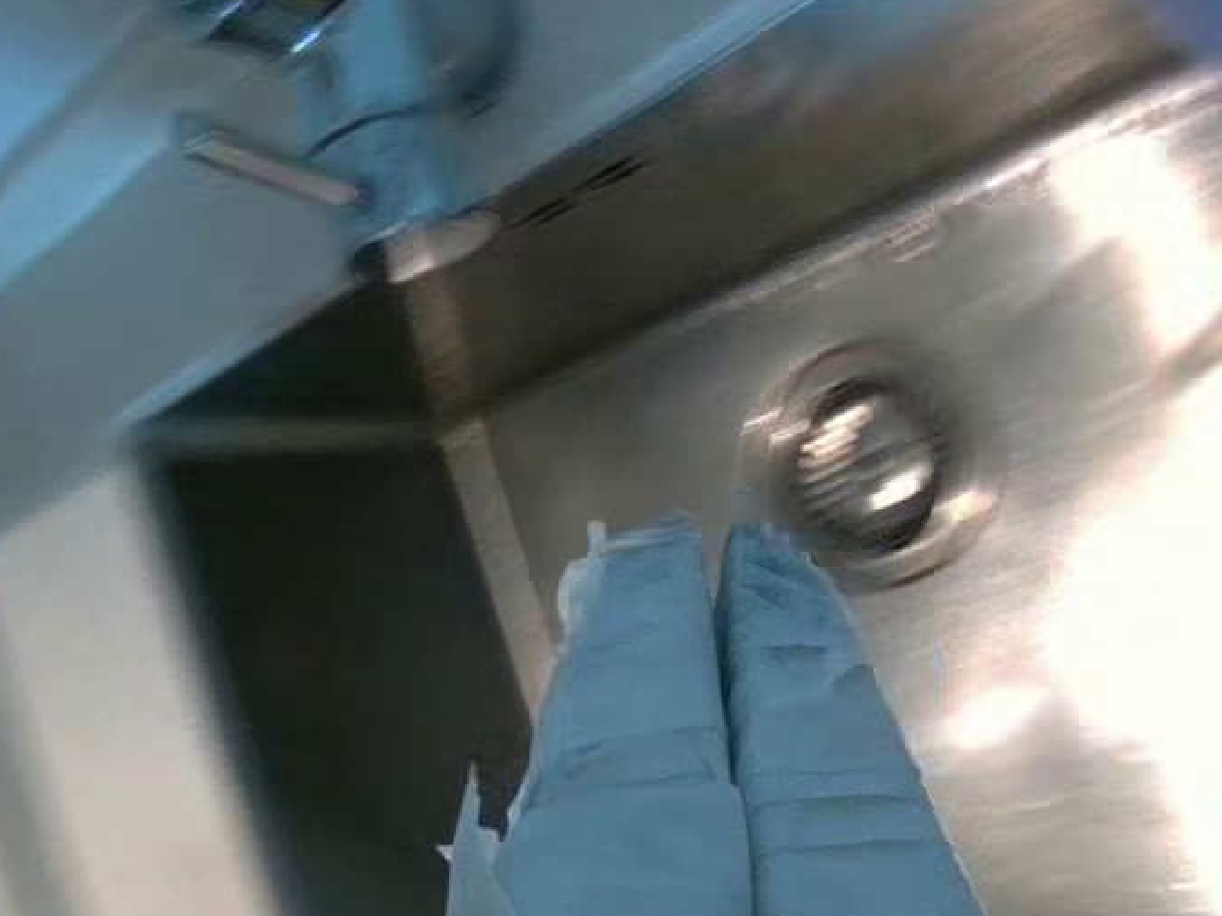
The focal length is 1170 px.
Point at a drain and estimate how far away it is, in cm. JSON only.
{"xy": [880, 467], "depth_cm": 56.9}
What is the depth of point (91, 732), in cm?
59.0
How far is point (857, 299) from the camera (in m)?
0.558
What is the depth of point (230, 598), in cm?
56.8
